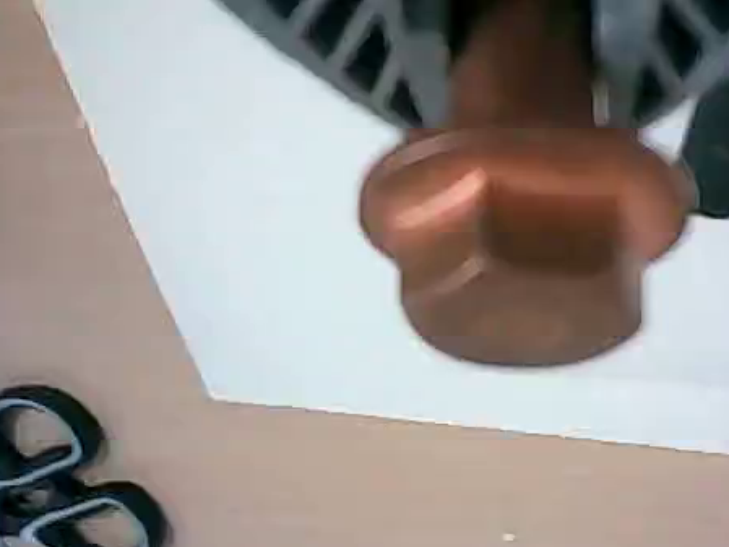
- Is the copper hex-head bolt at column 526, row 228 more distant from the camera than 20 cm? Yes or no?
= no
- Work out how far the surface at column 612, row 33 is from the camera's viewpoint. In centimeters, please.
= 8.7
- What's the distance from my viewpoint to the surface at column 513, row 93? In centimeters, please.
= 8.9
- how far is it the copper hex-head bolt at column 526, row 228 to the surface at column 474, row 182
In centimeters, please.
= 0.8
